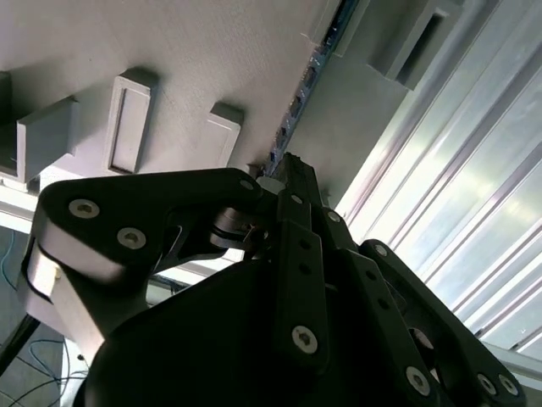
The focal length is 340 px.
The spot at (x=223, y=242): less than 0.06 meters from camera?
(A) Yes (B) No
(B) No
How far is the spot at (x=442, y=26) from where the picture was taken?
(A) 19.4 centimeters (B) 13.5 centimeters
(B) 13.5 centimeters
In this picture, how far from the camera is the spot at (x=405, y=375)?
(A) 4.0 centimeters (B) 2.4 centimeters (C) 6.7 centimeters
(C) 6.7 centimeters
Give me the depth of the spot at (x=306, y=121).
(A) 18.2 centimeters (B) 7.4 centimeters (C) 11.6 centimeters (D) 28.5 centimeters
(A) 18.2 centimeters
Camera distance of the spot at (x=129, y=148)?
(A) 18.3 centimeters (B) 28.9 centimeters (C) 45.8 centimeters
(A) 18.3 centimeters
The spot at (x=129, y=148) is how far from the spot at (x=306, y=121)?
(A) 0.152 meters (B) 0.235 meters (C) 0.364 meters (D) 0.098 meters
(D) 0.098 meters
